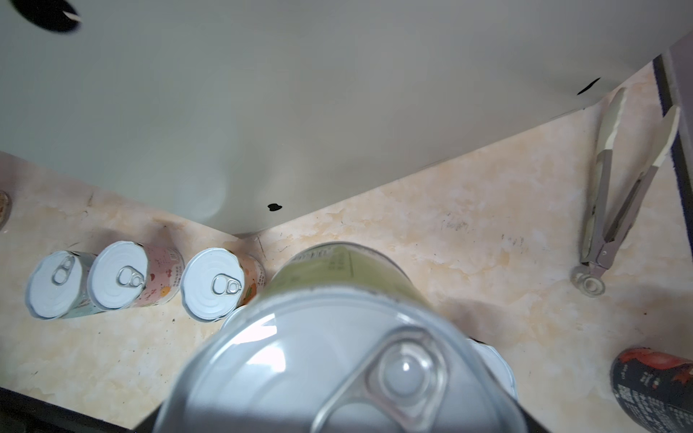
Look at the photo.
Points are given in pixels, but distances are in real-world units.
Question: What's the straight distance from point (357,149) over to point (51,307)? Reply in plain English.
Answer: Going straight from point (357,149) to point (51,307) covers 15.3 inches.

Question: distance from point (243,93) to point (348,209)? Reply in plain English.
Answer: Measured point to point, point (243,93) and point (348,209) are 8.9 inches apart.

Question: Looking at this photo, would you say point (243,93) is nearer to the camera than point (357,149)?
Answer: Yes.

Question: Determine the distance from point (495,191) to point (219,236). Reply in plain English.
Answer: Straight-line distance, point (495,191) to point (219,236): 15.1 inches.

